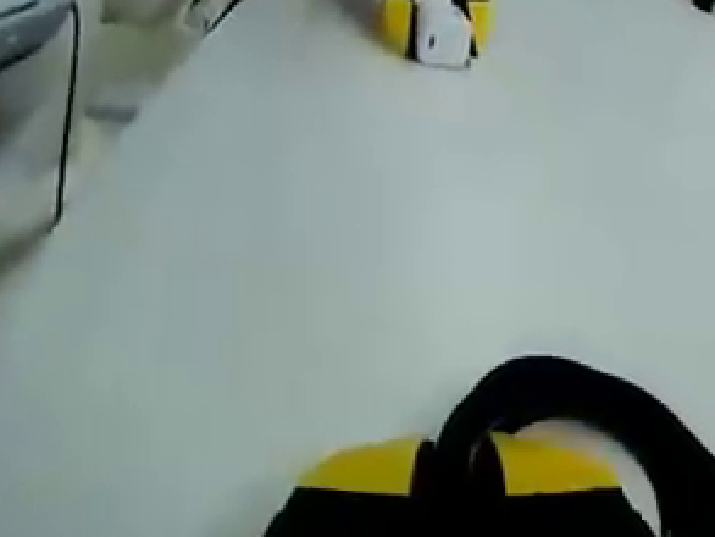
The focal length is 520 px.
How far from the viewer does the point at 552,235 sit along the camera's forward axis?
0.676 feet

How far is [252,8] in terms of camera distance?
1.238 feet

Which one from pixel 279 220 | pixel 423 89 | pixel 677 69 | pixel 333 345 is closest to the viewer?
pixel 333 345

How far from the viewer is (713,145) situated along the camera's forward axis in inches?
12.99

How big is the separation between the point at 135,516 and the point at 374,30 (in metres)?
0.369

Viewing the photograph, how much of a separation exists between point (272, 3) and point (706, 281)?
0.383 meters

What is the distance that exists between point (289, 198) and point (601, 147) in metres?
0.196

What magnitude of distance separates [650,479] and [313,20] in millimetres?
376

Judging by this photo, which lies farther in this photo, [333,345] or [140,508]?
[333,345]

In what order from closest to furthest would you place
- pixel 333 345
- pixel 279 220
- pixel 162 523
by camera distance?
pixel 162 523
pixel 333 345
pixel 279 220

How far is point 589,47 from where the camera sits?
1.535ft

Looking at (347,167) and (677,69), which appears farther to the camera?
(677,69)

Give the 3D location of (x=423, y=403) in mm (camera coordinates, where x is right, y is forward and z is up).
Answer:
(17, 140, -38)

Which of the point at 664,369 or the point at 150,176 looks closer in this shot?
the point at 664,369

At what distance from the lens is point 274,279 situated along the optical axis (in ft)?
0.550

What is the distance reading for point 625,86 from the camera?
1.280ft

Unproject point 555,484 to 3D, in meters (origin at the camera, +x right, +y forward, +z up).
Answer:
(0.035, 0.087, -0.042)

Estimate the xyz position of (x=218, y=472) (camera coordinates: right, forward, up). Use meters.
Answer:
(-0.036, 0.117, -0.050)

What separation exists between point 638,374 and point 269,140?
0.182m

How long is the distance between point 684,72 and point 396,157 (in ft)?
1.613

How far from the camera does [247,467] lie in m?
0.120

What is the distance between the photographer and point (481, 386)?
0.140 m

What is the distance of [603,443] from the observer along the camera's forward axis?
0.136 metres
